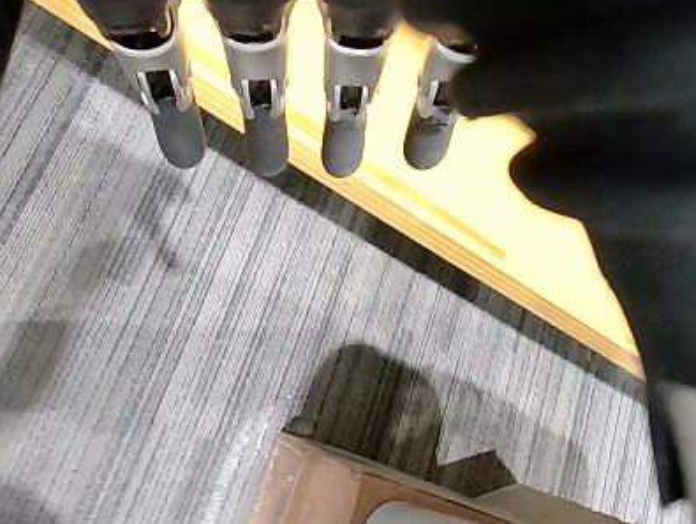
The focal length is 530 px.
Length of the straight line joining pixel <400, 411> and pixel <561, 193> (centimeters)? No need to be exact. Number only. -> 65
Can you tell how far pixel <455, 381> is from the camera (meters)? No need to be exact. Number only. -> 0.73
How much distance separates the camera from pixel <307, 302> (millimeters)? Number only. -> 637
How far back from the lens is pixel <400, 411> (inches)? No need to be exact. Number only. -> 27
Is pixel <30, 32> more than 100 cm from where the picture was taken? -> No.
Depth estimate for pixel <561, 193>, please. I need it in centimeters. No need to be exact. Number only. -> 7
